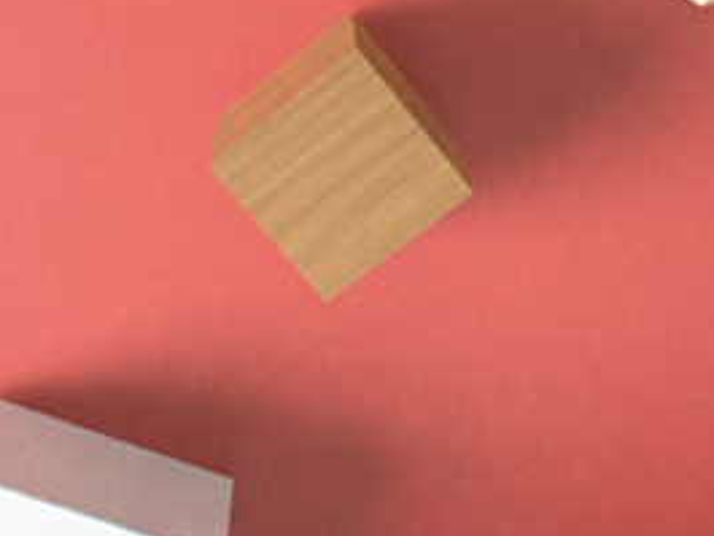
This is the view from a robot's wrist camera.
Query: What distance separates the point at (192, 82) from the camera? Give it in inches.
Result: ~9.1 inches.
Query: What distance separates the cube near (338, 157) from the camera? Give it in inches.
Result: ~8.1 inches.
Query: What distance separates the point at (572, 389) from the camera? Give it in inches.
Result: ~10.0 inches.
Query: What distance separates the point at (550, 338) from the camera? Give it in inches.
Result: ~9.8 inches.
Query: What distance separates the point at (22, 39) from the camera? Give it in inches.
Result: ~8.9 inches.
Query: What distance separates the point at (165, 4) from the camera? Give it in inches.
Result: ~8.9 inches.
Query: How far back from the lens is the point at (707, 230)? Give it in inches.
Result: ~9.6 inches.
